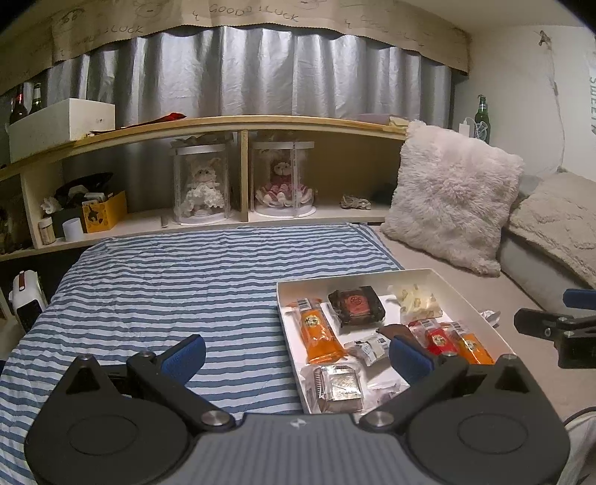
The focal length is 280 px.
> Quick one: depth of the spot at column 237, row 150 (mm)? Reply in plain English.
From the viewpoint of this photo, the spot at column 237, row 150 is 698 mm away.
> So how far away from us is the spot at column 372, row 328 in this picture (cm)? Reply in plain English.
The spot at column 372, row 328 appears at a camera distance of 43.8 cm.
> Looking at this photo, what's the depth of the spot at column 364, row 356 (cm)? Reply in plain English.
Measured from the camera, the spot at column 364, row 356 is 36.1 cm away.
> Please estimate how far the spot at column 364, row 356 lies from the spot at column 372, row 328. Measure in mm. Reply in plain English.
The Euclidean distance from the spot at column 364, row 356 to the spot at column 372, row 328 measures 85 mm.
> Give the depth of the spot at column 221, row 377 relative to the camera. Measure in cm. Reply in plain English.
In camera coordinates, the spot at column 221, row 377 has a depth of 33.9 cm.
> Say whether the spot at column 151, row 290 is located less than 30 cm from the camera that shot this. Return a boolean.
False
